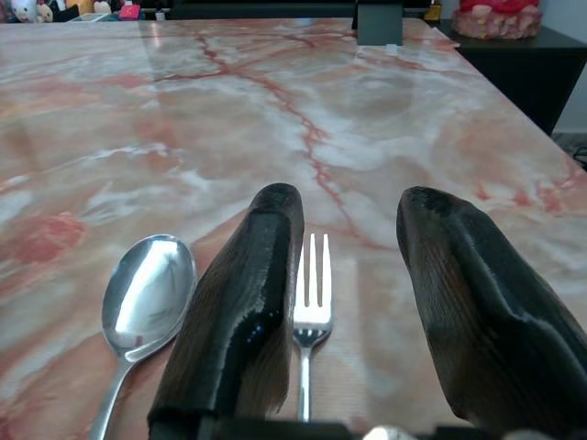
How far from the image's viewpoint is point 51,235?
20.1 centimetres

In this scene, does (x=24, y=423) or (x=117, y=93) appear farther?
(x=117, y=93)

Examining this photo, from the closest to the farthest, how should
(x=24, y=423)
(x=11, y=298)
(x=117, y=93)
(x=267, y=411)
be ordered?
(x=267, y=411)
(x=24, y=423)
(x=11, y=298)
(x=117, y=93)

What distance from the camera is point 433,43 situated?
50.9 cm

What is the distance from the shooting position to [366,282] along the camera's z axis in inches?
6.56

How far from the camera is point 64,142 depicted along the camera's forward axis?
29.2 cm

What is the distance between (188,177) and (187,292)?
111 mm

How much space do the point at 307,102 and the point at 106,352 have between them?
269 millimetres

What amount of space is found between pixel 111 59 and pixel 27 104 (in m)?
0.16

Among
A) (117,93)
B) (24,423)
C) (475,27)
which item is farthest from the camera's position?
(475,27)

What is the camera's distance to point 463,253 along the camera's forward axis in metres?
0.07

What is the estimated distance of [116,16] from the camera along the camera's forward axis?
1160mm

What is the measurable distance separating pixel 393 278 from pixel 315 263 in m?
0.04

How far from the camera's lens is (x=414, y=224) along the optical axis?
89mm

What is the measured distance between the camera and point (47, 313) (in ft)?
0.52

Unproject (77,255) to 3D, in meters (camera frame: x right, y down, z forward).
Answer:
(-0.110, 0.020, 0.188)

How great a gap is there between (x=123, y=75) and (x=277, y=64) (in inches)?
7.04

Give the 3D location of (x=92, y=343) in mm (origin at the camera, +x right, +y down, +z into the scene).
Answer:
(-80, 51, 146)

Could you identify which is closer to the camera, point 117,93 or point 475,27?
point 117,93

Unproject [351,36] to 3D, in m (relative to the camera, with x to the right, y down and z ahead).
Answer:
(0.086, -0.267, 0.550)

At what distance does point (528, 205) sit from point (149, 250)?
0.20 m

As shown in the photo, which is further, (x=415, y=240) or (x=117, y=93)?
(x=117, y=93)

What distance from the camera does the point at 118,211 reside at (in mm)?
216
